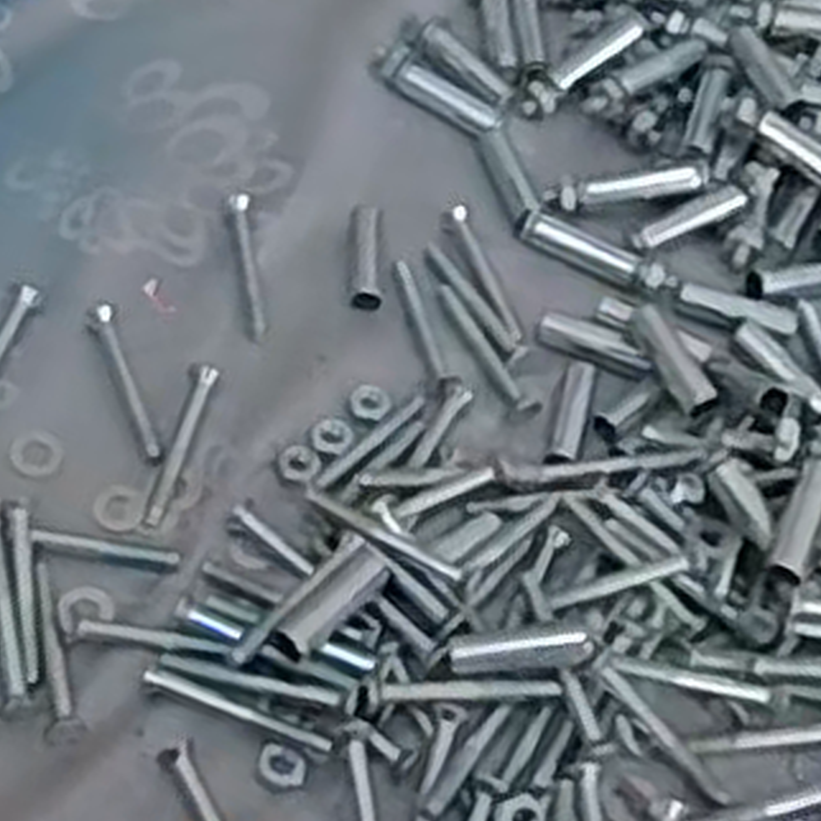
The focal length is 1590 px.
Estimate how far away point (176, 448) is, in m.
0.491
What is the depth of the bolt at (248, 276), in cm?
52.9
